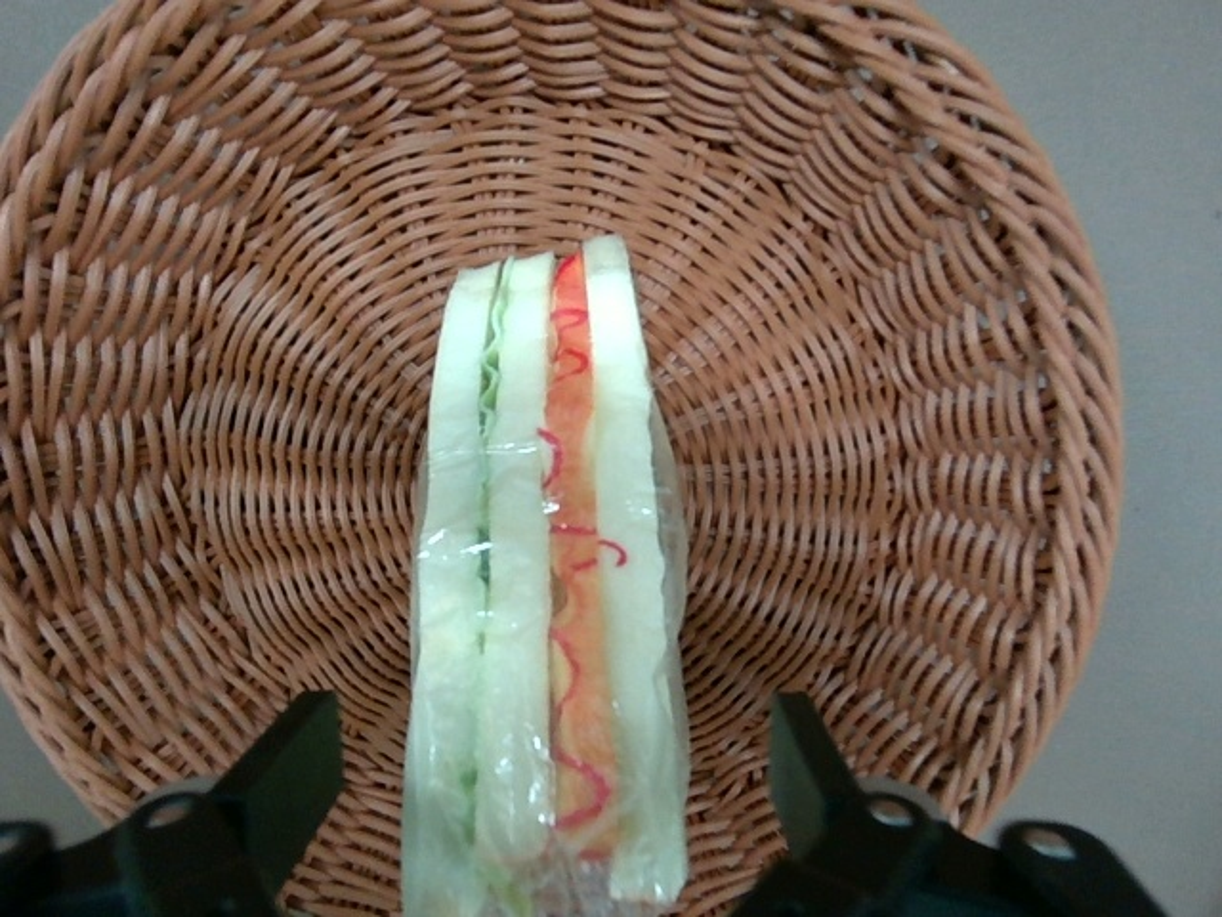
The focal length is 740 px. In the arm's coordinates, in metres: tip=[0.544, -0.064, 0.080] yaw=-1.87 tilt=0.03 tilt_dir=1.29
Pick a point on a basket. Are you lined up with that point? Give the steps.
Basket: at (917, 383)
Going straight down, the gripper lands at: (561, 705)
Error right in the picture ≈ 0.097 m
Error up in the picture ≈ 0.066 m
Picture right, in the arm's axes = (cos(yaw), sin(yaw)) = (cos(-1.87), sin(-1.87)) = (-0.295, -0.956)
Picture up, in the arm's axes = (-sin(yaw), cos(yaw)) = (0.956, -0.295)
Move = error right * picture right + error up * picture up = 0.097 * (-0.295, -0.956) + 0.066 * (0.956, -0.295) = (0.034, -0.112) m
New position = tip + move = (0.544, -0.064) + (0.034, -0.112) = (0.578, -0.176) m
Distance to move = sqrt(0.034^2 + (-0.112)^2) = 0.117 m
Lined up (within 0.02 m)? 0.117 >= 0.02, so no
